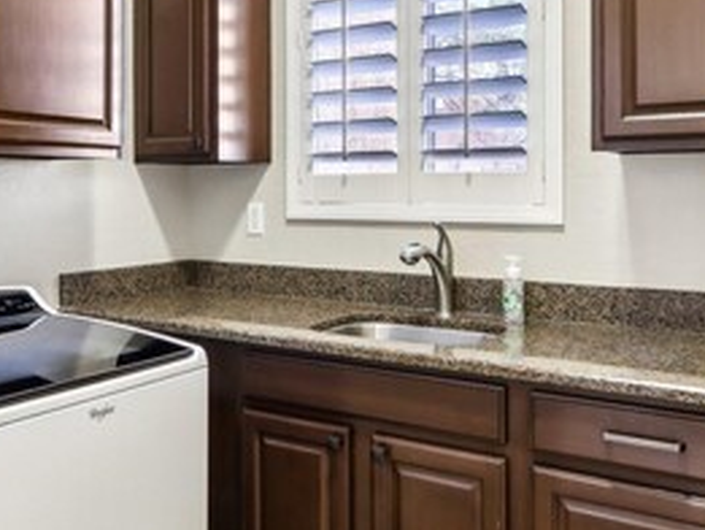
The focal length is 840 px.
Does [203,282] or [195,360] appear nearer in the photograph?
[195,360]

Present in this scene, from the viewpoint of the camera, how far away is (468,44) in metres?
2.55

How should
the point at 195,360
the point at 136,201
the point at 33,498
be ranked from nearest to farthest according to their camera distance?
the point at 33,498, the point at 195,360, the point at 136,201

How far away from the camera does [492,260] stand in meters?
2.60

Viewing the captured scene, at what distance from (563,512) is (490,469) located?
0.56 ft

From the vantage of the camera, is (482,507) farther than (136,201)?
No

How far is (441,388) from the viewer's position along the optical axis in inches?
79.2

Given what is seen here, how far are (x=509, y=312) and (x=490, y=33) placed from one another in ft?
2.70

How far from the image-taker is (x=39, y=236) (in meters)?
2.56

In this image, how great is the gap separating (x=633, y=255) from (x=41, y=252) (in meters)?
1.75

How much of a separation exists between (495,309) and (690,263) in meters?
0.55

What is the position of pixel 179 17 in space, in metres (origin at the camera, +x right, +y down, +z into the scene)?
(-0.58, -0.82, 2.68)

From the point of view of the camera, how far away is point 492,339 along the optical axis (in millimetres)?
2268

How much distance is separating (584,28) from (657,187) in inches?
19.3

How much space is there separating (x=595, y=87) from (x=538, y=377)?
744 mm

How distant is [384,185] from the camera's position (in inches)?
108

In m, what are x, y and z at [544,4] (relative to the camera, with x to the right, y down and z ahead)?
(0.55, -0.76, 2.44)

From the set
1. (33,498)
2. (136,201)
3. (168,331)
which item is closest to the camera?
(33,498)

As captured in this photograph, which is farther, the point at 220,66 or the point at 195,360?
the point at 220,66

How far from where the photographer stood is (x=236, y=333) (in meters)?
2.25

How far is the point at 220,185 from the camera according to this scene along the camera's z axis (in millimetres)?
3091

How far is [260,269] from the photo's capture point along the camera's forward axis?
302cm

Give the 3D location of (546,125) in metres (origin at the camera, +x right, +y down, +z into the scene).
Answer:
(0.55, -0.41, 2.47)
